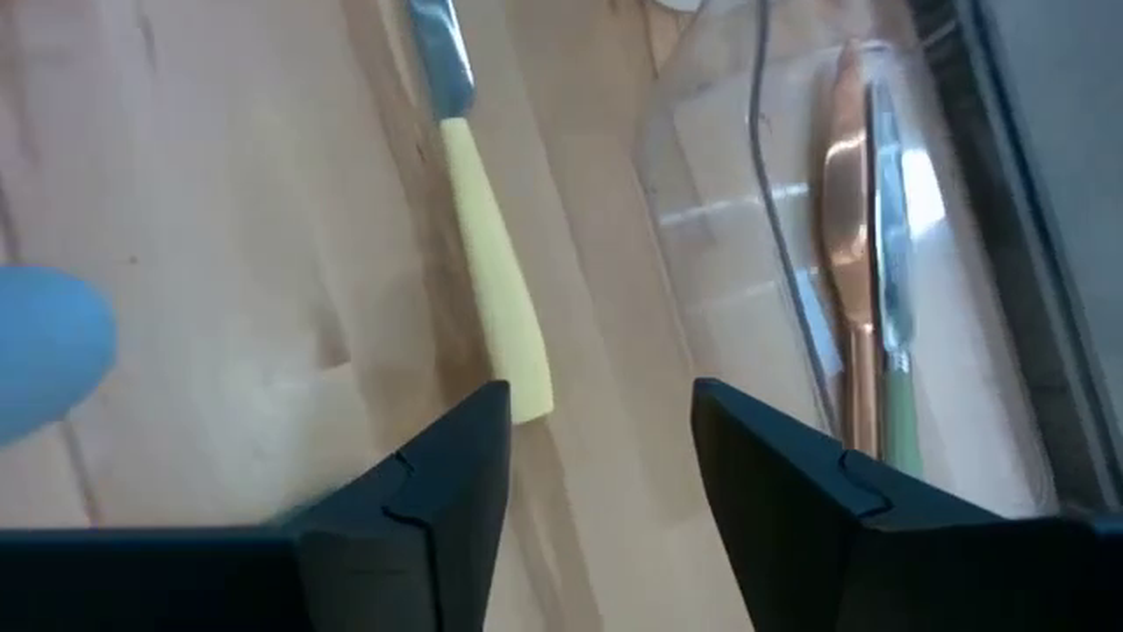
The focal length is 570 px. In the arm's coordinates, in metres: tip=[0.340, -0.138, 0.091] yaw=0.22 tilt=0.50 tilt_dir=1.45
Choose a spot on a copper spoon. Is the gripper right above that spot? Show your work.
Copper spoon: pixel (848, 229)
Going straight down, the gripper lands at: (543, 395)
Gap right in the picture ~ 0.129 m
Gap up in the picture ~ 0.068 m
Picture right, in the arm's axes = (cos(yaw), sin(yaw)) = (cos(0.22), sin(0.22)) = (0.976, 0.218)
Picture up, in the arm's axes = (-sin(yaw), cos(yaw)) = (-0.218, 0.976)
Move = gap right * picture right + gap up * picture up = 0.129 * (0.976, 0.218) + 0.068 * (-0.218, 0.976) = (0.111, 0.094) m
Target = tip + move = (0.340, -0.138) + (0.111, 0.094) = (0.451, -0.044) m
Distance to move = sqrt(0.111**2 + 0.094**2) = 0.145 m
Lined up (within 0.02 m)? 0.145 >= 0.02, so no
